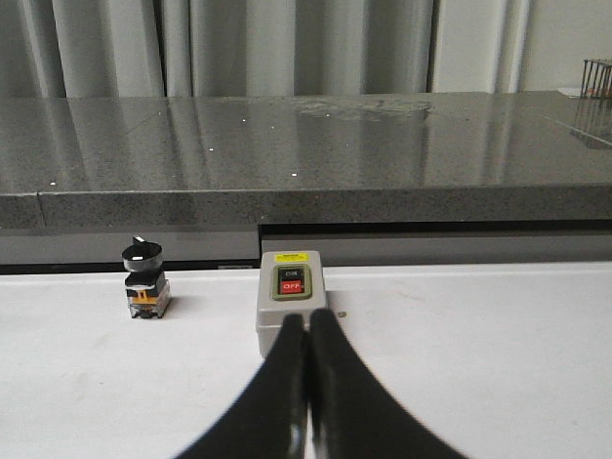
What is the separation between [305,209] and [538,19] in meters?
0.80

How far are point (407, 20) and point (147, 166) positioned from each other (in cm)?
68.7

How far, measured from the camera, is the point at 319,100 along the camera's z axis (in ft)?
3.23

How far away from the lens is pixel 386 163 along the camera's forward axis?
0.58 metres

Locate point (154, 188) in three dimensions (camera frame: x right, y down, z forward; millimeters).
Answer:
(-158, -42, 503)

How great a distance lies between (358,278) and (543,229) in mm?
214

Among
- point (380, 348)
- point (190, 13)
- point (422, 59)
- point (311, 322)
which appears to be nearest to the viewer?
point (311, 322)

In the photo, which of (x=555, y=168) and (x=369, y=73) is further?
(x=369, y=73)

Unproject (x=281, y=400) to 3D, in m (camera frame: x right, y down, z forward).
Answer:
(-0.004, 0.027, 0.076)

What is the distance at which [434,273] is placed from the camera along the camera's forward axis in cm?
53.0

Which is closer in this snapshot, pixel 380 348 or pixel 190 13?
pixel 380 348

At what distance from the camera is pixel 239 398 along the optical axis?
0.08 m

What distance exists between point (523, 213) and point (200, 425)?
0.38 meters

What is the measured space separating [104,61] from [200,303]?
76.6 centimetres

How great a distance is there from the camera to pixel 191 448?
0.06 meters

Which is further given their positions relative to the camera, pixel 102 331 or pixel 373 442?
pixel 102 331

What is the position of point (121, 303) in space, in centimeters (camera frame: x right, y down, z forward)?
(-18.3, 7.3, 48.1)

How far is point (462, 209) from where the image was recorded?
1.662ft

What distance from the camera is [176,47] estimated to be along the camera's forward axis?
3.201 feet

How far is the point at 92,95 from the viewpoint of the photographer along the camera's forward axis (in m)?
1.04

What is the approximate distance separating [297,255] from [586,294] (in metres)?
0.29

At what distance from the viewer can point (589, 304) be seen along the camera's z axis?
47.4 cm

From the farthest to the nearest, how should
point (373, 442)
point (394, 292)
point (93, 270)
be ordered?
point (93, 270)
point (394, 292)
point (373, 442)
